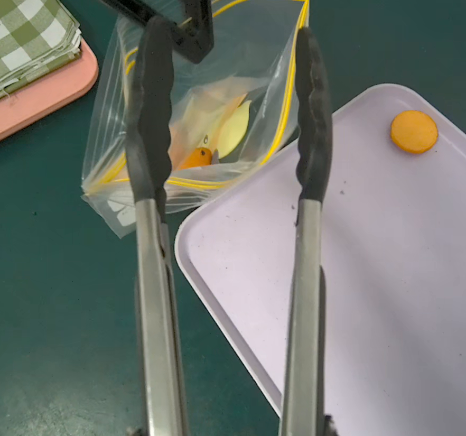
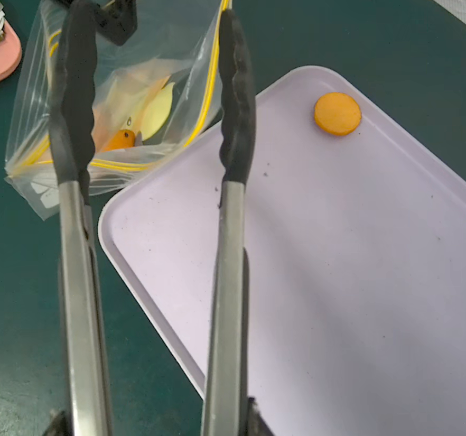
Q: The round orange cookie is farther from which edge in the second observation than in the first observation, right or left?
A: right
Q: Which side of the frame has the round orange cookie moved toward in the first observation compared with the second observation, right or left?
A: right
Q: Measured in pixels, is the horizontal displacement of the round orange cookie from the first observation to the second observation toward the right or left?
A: left
